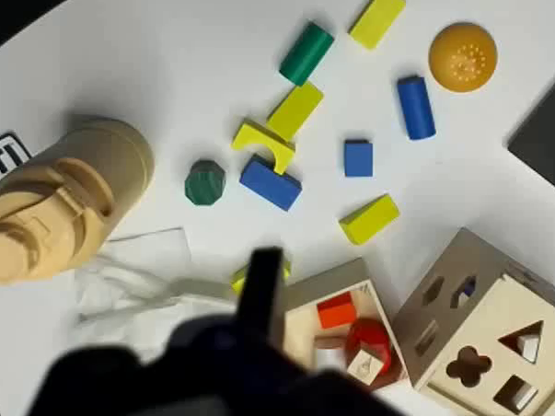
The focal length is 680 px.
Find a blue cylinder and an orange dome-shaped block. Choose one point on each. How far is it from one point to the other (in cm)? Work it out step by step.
Blue cylinder: at (411, 86), depth ~ 68.8 cm
Orange dome-shaped block: at (461, 46), depth ~ 69.3 cm
Gap in the image plane ~ 6.6 cm
Depth gap = 69.3 - 68.8 = 0.5 cm
Straight-line distance = sqrt(gap in the image plane**2 + depth gap**2) = sqrt(6.6**2 + 0.5**2) = 6.6 cm
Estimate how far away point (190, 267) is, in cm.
75.4
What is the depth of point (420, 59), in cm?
70.8
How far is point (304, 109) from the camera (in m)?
0.703
